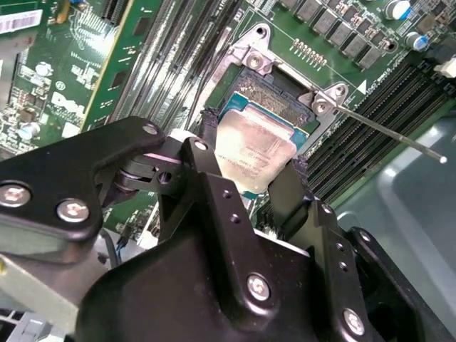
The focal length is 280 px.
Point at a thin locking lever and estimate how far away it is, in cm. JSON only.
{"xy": [390, 133], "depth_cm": 12.2}
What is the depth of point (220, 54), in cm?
15.1
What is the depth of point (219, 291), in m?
0.063
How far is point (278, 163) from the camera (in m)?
0.150
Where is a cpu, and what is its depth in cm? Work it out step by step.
Position in the image: (258, 142)
Edges: (217, 125), (282, 168)
Apparent span = √((282 − 217)² + (168 − 125)²) = 78 px
Real span ≈ 4.2 cm
Distance = focal length × real span / apparent span = 280 × 4.2 / 78 = 15.1 cm
